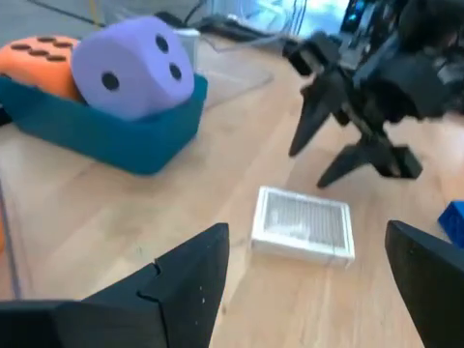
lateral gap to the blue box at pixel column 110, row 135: left by 16 centimetres
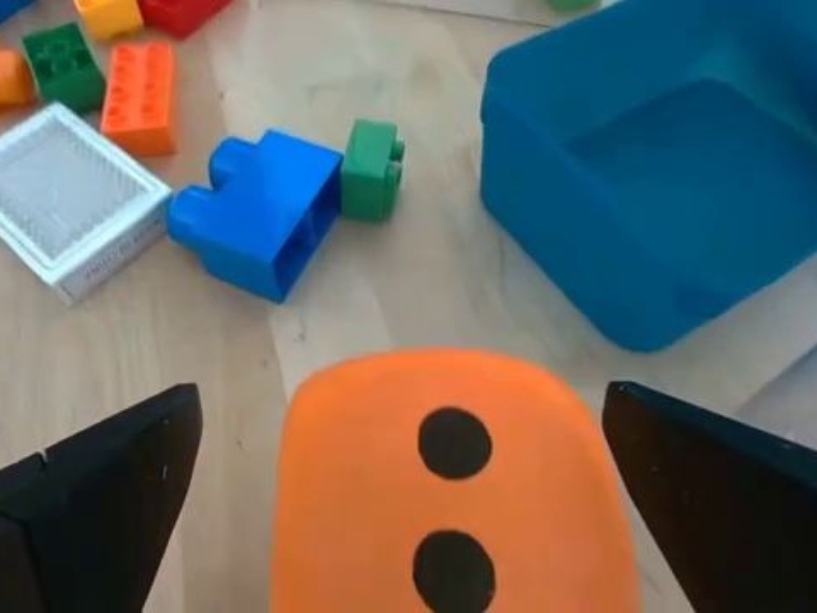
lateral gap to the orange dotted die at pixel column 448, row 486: right by 1 centimetre
